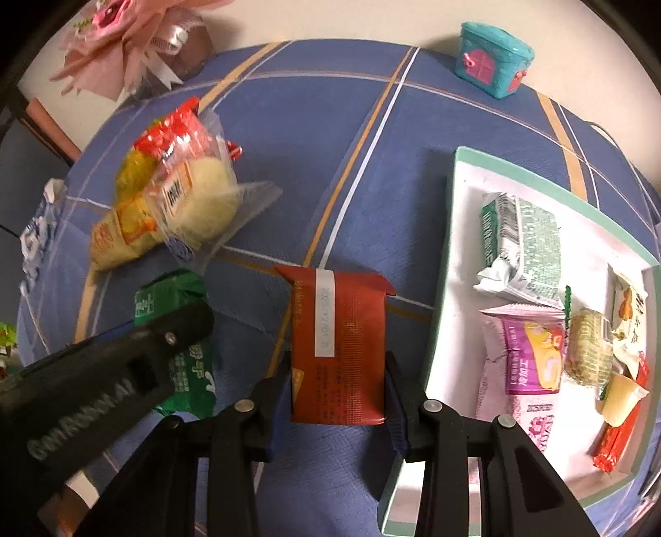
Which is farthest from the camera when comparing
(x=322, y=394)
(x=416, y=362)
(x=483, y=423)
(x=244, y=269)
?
(x=244, y=269)

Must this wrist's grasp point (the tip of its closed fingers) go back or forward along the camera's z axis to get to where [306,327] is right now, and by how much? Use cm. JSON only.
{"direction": "back", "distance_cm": 2.6}

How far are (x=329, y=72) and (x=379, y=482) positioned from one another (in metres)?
0.372

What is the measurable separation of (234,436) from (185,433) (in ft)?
0.069

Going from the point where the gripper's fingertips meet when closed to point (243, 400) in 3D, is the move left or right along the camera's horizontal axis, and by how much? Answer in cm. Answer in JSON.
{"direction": "left", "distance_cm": 3.3}

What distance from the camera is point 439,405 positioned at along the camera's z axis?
7.5 cm

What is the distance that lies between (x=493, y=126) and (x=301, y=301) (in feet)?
0.795

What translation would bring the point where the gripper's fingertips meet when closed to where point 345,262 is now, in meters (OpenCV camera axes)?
(0.005, -0.053, 0.020)

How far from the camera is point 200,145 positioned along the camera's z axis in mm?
125

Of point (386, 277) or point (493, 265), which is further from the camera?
point (386, 277)

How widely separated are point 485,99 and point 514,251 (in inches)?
8.52

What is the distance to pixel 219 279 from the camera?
0.154 meters

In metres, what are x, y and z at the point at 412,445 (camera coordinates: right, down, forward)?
(0.023, 0.047, 0.064)

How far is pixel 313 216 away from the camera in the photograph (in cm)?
15.9

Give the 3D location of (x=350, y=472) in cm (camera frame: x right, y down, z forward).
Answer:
(0.9, 10.2, 11.6)

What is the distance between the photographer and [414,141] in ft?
0.556

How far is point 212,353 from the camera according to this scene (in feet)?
0.464

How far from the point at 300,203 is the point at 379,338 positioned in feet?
0.351

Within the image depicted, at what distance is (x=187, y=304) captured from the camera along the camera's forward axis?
0.105 meters

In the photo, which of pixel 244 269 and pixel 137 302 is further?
pixel 244 269

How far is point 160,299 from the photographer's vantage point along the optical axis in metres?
0.107

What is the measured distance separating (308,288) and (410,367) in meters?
0.071

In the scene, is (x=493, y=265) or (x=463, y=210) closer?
(x=493, y=265)

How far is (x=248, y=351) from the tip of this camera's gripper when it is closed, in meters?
0.053

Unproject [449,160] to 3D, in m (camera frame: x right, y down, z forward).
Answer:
(0.088, -0.100, 0.163)

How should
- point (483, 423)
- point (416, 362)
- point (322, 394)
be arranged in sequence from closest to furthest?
point (483, 423) → point (322, 394) → point (416, 362)

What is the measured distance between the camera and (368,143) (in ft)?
0.564
